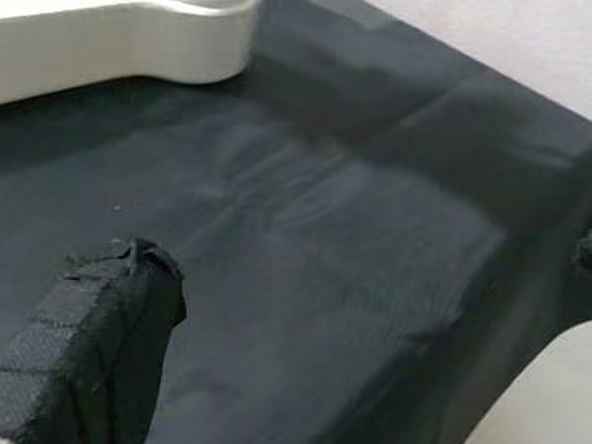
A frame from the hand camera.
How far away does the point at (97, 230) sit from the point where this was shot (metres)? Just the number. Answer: 0.249
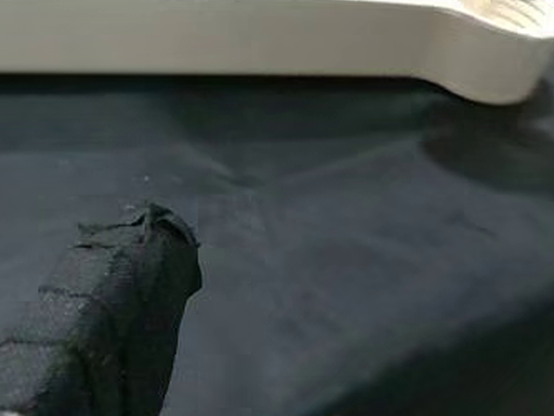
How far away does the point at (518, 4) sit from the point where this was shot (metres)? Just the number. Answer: 0.256
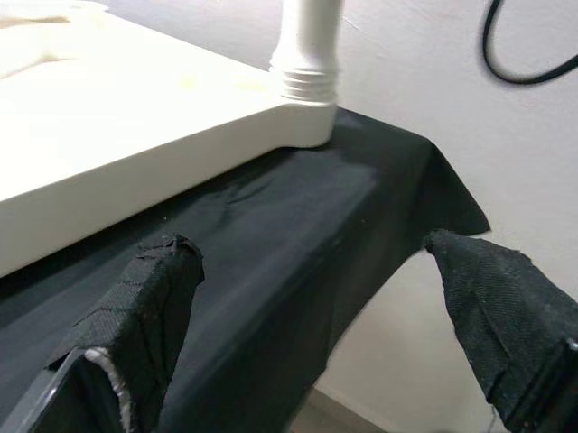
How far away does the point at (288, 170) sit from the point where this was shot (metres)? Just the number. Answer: 0.253
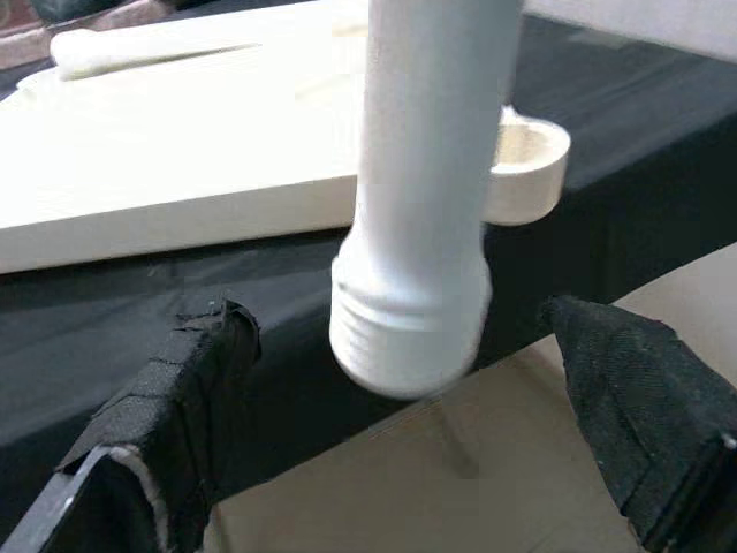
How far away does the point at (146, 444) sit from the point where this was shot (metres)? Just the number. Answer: 0.061
